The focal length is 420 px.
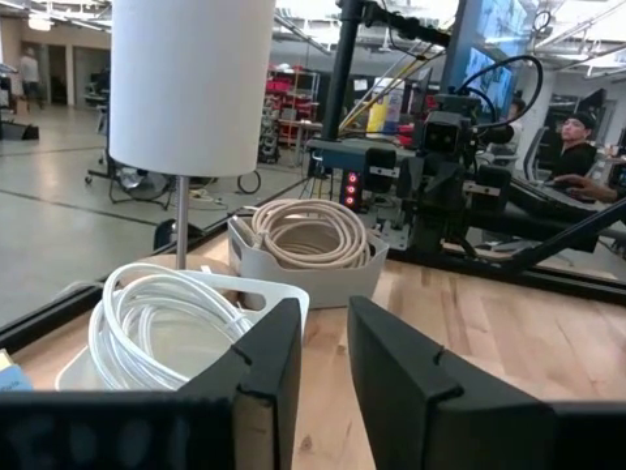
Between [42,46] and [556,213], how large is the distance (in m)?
5.57

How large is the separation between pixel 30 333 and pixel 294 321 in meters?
0.34

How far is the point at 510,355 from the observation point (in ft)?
1.28

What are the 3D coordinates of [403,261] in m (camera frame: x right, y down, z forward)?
(0.119, 0.036, 0.571)

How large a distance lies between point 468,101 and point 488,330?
274mm

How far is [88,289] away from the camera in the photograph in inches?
15.84

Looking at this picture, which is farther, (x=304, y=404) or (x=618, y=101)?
(x=618, y=101)

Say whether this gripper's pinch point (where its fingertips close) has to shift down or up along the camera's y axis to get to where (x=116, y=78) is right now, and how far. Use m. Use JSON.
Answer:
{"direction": "up", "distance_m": 0.165}

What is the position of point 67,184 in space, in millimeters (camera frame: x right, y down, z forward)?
(-2017, -412, 3326)

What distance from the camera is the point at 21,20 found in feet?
14.52

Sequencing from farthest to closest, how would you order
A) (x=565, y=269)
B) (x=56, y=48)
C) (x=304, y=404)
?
1. (x=56, y=48)
2. (x=565, y=269)
3. (x=304, y=404)

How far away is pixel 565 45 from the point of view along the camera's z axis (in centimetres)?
355.8

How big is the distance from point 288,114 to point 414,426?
409.0cm

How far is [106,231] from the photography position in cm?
260.4

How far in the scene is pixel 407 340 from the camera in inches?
3.12

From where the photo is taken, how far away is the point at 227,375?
6.5cm

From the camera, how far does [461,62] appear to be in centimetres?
56.1

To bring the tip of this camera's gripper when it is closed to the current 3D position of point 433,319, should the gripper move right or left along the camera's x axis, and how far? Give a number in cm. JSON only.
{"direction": "right", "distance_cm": 11.7}

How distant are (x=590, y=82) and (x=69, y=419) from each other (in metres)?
4.43

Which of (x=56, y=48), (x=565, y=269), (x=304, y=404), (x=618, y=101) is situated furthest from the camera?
(x=56, y=48)

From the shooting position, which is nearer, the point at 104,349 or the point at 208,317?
the point at 104,349

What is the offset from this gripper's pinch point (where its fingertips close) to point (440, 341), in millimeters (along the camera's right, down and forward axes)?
(115, 79, 290)

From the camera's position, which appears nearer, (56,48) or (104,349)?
(104,349)

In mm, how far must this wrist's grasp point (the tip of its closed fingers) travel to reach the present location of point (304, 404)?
223

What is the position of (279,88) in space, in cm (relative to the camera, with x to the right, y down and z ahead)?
(-31.6, -136.9, 394.3)

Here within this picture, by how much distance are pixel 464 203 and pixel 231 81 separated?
34.5 centimetres

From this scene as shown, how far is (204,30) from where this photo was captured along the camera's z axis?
1.171 ft
